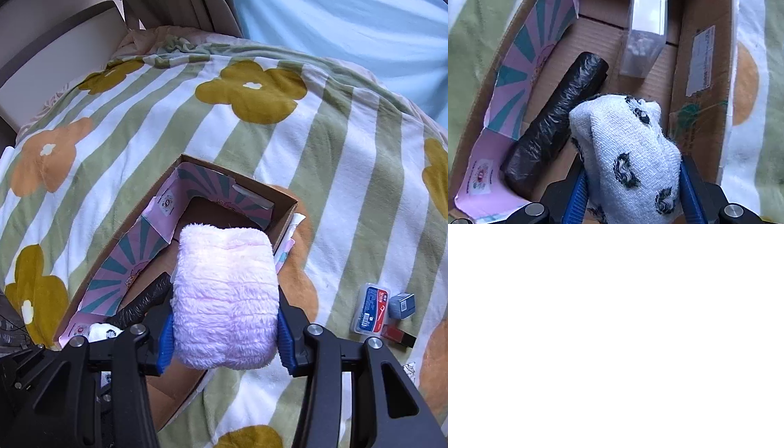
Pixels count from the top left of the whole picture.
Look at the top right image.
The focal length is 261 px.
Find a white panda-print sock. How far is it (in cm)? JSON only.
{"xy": [631, 163], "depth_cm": 10.1}
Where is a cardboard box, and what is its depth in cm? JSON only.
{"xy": [709, 75], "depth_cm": 21.3}
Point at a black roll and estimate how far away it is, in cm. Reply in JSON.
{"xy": [555, 121], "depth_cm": 22.5}
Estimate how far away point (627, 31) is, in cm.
21.4
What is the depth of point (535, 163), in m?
0.210
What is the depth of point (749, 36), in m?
0.338
